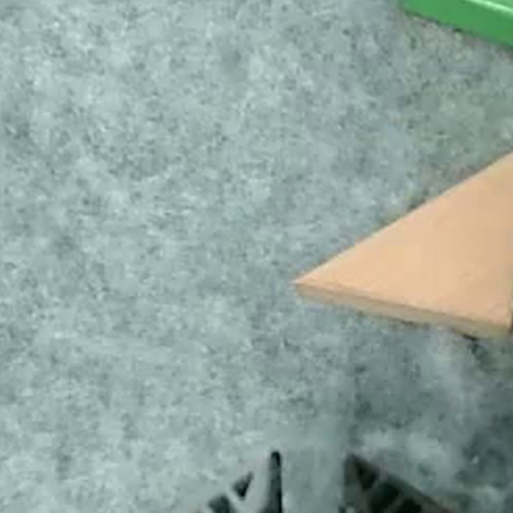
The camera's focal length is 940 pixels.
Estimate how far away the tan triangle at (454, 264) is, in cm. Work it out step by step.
True size ≈ 2.4 cm
Endpoints: (419, 204), (495, 334)
Apparent size = √((495 − 419)² + (334 − 204)²) = 151 px
Distance from the camera = focal length × true size / apparent size = 940 × 2.4 / 151 = 14.9 cm
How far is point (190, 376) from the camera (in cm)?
15.7
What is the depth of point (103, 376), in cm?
15.8
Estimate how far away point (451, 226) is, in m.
0.149
